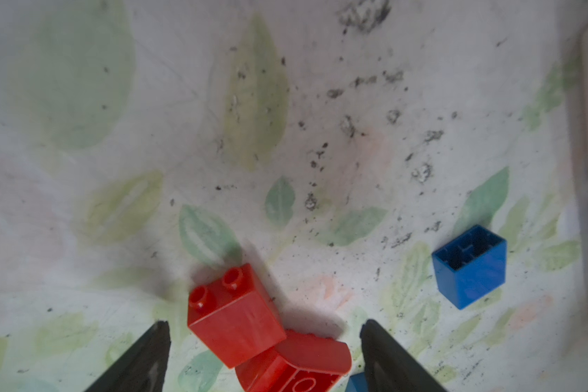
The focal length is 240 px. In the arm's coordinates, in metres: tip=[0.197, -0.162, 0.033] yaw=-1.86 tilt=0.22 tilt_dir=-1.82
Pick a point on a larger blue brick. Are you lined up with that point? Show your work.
Larger blue brick: pixel (471, 260)
Where the gripper would land: (264, 321)
Error right in the image ≈ 0.114 m
Error up in the image ≈ 0.006 m
Image right, in the arm's axes = (cos(yaw), sin(yaw)) = (cos(-1.86), sin(-1.86)) = (-0.285, -0.958)
Image up, in the arm's axes = (-sin(yaw), cos(yaw)) = (0.958, -0.285)
Move = error right × image right + error up × image up = 0.114 × (-0.285, -0.958) + 0.006 × (0.958, -0.285) = (-0.027, -0.111) m
Target = tip + move = (0.197, -0.162) + (-0.027, -0.111) = (0.170, -0.273) m
Distance to move = √((-0.027)² + (-0.111)²) = 0.114 m
Lined up (within 0.02 m)? 0.114 ≥ 0.02, so no
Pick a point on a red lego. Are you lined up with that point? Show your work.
Red lego: pixel (231, 314)
Where the gripper would land: (264, 321)
Error right in the image ≈ -0.014 m
Error up in the image ≈ 0.007 m
Image right, in the arm's axes = (cos(yaw), sin(yaw)) = (cos(-1.86), sin(-1.86)) = (-0.285, -0.958)
Image up, in the arm's axes = (-sin(yaw), cos(yaw)) = (0.958, -0.285)
Move = error right × image right + error up × image up = -0.014 × (-0.285, -0.958) + 0.007 × (0.958, -0.285) = (0.011, 0.011) m
Target = tip + move = (0.197, -0.162) + (0.011, 0.011) = (0.208, -0.151) m
Distance to move = √(0.011² + 0.011²) = 0.016 m
Lined up (within 0.02 m)? 0.016 < 0.02, so yes
